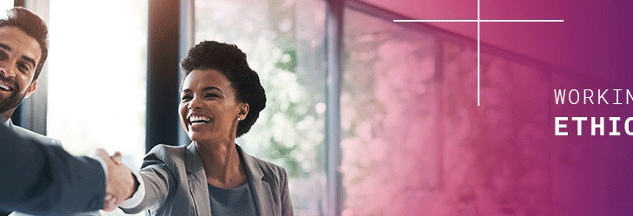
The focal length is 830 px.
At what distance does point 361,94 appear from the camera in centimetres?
280

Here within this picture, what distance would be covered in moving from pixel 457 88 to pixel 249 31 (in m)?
0.73

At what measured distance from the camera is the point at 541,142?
2737 mm

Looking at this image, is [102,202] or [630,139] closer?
[102,202]

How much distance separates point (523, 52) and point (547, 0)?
0.20m

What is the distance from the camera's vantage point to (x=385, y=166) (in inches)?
109

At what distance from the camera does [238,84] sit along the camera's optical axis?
271cm

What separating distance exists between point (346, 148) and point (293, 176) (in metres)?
0.20

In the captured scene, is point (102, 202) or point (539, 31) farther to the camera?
point (539, 31)

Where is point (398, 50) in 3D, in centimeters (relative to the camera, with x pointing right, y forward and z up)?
(28, 279, 19)

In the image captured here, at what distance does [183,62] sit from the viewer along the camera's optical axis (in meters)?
2.74

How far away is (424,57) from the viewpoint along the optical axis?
9.13ft

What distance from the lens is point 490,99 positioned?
275cm

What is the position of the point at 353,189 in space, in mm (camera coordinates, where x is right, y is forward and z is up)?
(125, 2775, -275)

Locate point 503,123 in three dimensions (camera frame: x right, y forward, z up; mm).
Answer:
(627, 2751, -52)

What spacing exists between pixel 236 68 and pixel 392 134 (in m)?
0.56

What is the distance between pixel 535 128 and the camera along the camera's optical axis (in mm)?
2736

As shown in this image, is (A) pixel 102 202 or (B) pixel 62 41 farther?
(B) pixel 62 41

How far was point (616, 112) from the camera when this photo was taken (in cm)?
274

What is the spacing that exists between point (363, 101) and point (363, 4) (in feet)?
1.11

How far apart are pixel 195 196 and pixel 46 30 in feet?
2.52
